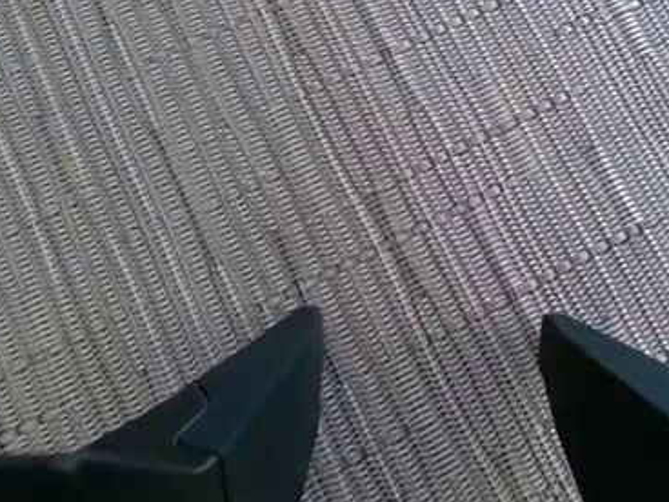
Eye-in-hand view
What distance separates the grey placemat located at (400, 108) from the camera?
0.119 m

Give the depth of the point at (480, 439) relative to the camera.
0.109 m

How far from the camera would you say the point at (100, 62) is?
0.123 m

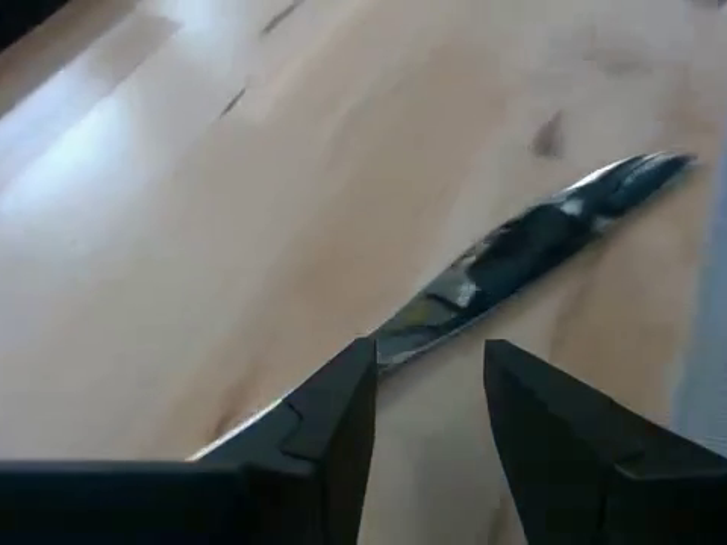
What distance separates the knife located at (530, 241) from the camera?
0.133 m

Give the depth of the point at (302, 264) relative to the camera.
0.139 m

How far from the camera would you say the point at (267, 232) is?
0.145 m

